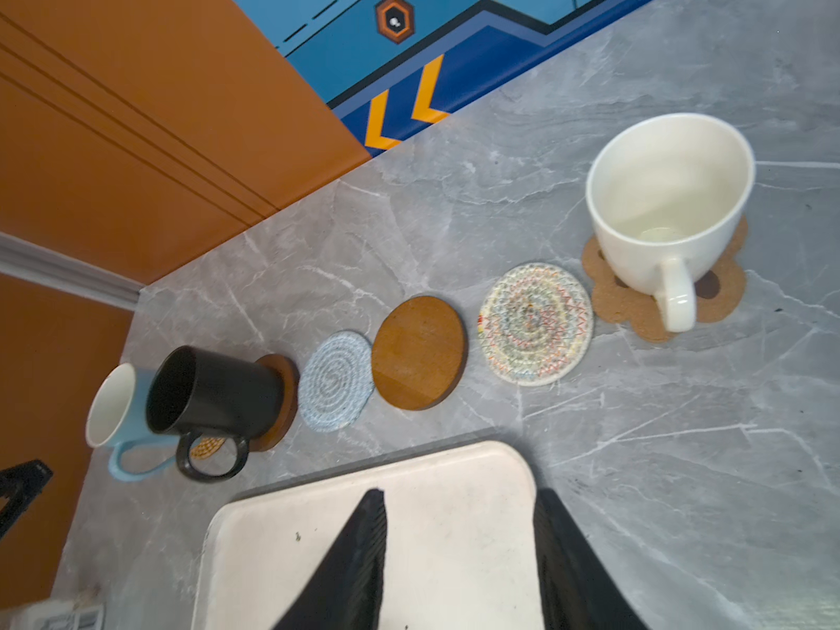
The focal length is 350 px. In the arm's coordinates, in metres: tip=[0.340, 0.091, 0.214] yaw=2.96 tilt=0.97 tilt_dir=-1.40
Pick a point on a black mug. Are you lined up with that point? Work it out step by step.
Black mug: at (216, 395)
Going straight down, the gripper lands at: (584, 485)
Error right in the picture: about -0.324 m
Error up in the picture: about 0.076 m
Picture right, in the arm's axes = (cos(yaw), sin(yaw)) = (cos(2.96), sin(2.96)) = (-0.984, 0.181)
Picture up, in the arm's axes = (-sin(yaw), cos(yaw)) = (-0.181, -0.984)
Move = error right * picture right + error up * picture up = -0.324 * (-0.984, 0.181) + 0.076 * (-0.181, -0.984) = (0.305, -0.133) m
Goal = tip + move = (0.340, 0.091) + (0.305, -0.133) = (0.645, -0.042) m
Distance to move = sqrt(0.305^2 + (-0.133)^2) = 0.333 m
Lined up (within 0.02 m)? 0.333 >= 0.02, so no
